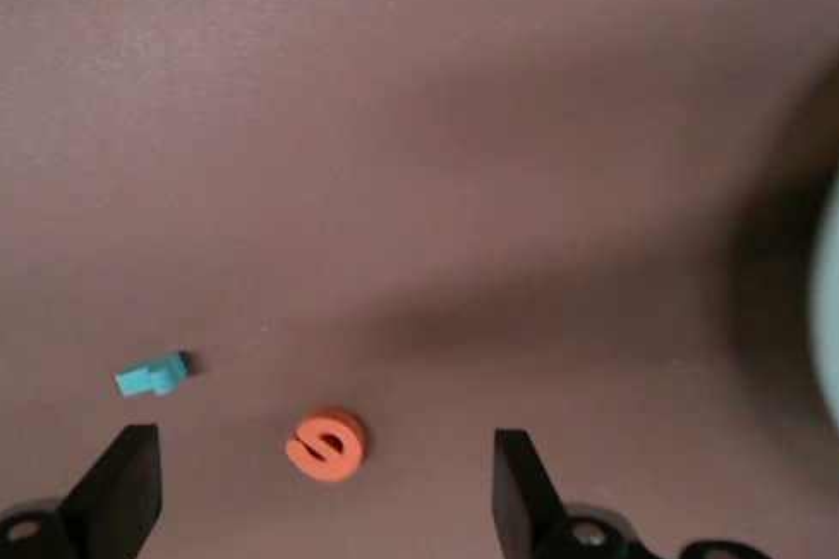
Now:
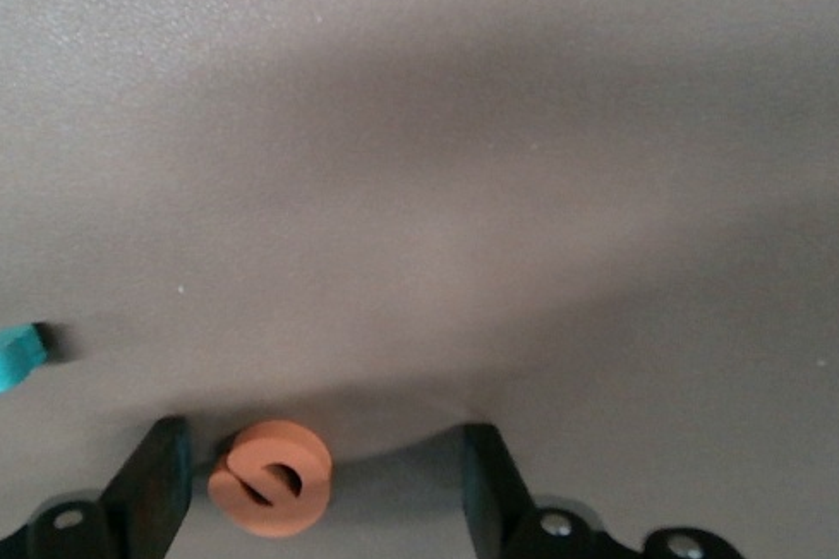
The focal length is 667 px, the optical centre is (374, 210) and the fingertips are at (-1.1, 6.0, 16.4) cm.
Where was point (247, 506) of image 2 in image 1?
[310, 461]
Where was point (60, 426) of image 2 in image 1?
[198, 413]
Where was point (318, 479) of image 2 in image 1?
[353, 443]
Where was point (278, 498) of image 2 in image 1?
[329, 456]
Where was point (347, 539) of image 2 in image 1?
[378, 482]
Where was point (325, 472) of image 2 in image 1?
[358, 439]
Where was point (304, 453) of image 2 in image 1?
[344, 427]
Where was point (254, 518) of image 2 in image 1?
[314, 468]
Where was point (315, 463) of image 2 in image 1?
[351, 433]
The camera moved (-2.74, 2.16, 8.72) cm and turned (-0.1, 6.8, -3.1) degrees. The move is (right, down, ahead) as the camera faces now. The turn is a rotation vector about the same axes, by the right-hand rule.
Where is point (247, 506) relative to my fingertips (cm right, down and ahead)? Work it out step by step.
Same point in image 1: (310, 461)
Lens distortion: small
With the camera's turn undone = (310, 461) rotated by (0.1, -6.8, 3.1) degrees = (215, 459)
Shift in y = 459 - 506 = -47 px
Pixels from centre = 459 - 210 = 249 px
Depth = (focal length * move down - pixels from centre * move ahead) / shift = (667 * 2.16 - 249 * 8.72) / (-47) = (1440.72 - 2171.28) / (-47) = -730.56 / (-47) = 15.5 cm
Right of the camera = (x - centre x) * depth / focal length = (247 - 374) * 15.5 / 667 = -3.0 cm
Down from the camera = (y - centre y) * depth / focal length = (506 - 210) * 15.5 / 667 = 6.9 cm
Offset = (right, down, depth) - fingertips = (-3.0, 6.9, 15.5) - (-1.1, 6.0, 16.4) = (-1.9, 0.9, -0.9) cm
Is that point where the fingertips would close? yes
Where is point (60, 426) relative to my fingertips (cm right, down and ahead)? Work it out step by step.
Same point in image 1: (198, 413)
Lens distortion: small
With the camera's turn undone = (198, 413) rotated by (0.1, -6.8, 3.1) degrees = (99, 408)
Shift in x = 99 - 60 = 39 px
Pixels from centre = 99 - 374 = -275 px
Depth = (focal length * move right - pixels from centre * move ahead) / shift = (667 * (-2.74) - (-275) * 8.72) / 39 = (-1827.58 - (-2398)) / 39 = 570.42 / 39 = 14.6 cm
Right of the camera = (x - centre x) * depth / focal length = (60 - 374) * 14.6 / 667 = -6.9 cm
Down from the camera = (y - centre y) * depth / focal length = (426 - 210) * 14.6 / 667 = 4.7 cm
Offset = (right, down, depth) - fingertips = (-6.9, 4.7, 14.6) - (-1.1, 6.0, 16.4) = (-5.8, -1.3, -1.8) cm
Is that point where the fingertips would close? no
